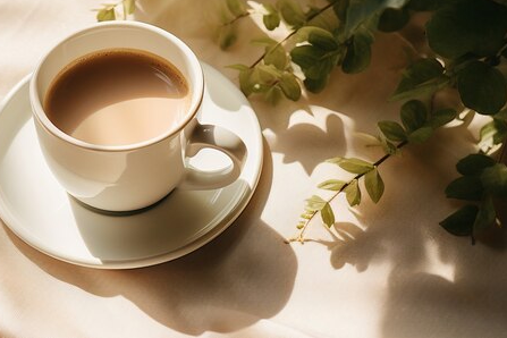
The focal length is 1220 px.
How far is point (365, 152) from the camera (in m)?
0.70
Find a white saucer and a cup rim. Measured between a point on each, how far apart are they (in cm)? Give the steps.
White saucer: at (104, 231), depth ≈ 63.2 cm
Cup rim: at (120, 146), depth ≈ 59.6 cm
Offset in the image plane ≈ 4.7 cm
Depth offset = 63.2 - 59.6 = 3.6 cm
Straight-line distance = sqrt(offset in the image plane^2 + depth offset^2) = sqrt(4.7^2 + 3.6^2) = 5.9 cm
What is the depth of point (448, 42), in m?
0.62
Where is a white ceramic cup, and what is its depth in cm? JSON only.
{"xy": [132, 160], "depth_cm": 60.1}
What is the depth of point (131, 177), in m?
0.61
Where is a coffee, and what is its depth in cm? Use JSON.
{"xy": [118, 98], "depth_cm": 66.5}
